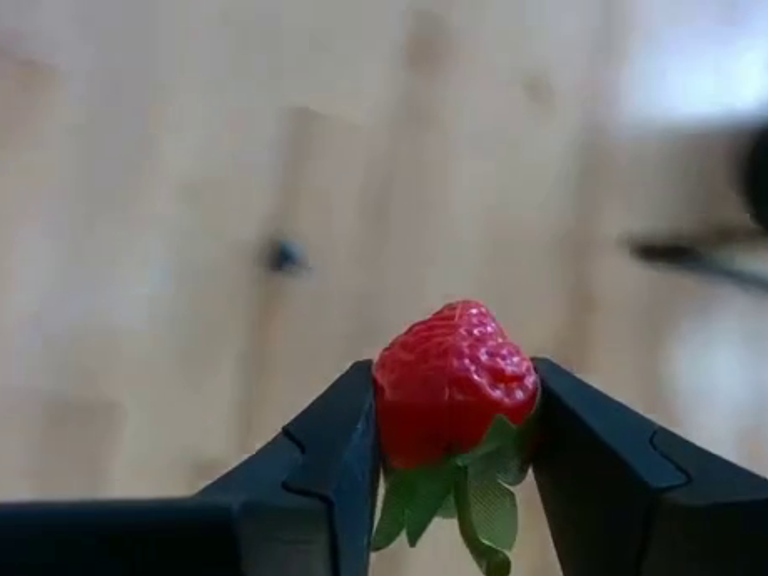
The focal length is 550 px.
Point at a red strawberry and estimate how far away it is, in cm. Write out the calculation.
Location: (454, 374)
Edge pixels: (414, 325), (475, 444)
Size in pixels = √((475 − 414)² + (444 − 325)²) = 134 px
Real size ≈ 2.3 cm
Distance = focal length × real size ÷ size in pixels = 550 × 2.3 ÷ 134 = 9.4 cm
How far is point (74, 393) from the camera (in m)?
0.21
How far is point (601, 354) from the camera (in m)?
0.31
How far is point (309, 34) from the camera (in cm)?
24.1
